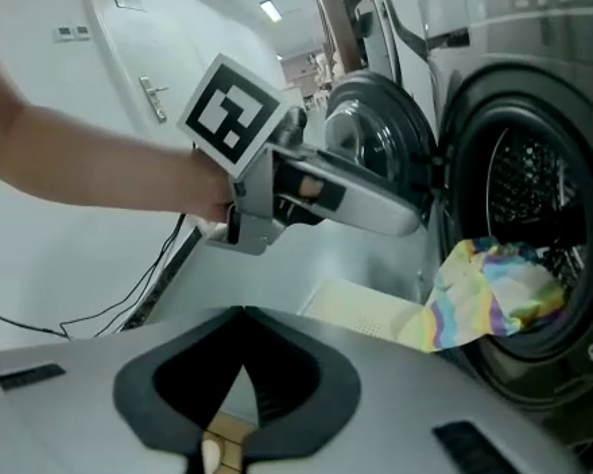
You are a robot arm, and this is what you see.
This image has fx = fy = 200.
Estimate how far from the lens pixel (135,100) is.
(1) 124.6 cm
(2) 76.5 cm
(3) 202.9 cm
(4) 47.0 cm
2
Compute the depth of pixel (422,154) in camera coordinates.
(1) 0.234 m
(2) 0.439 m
2
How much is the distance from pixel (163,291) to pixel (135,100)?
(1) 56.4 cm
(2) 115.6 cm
2
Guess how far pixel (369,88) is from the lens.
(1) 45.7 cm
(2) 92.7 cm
1
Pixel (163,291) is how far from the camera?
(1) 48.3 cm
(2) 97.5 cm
2
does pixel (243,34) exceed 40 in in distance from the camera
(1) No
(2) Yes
2
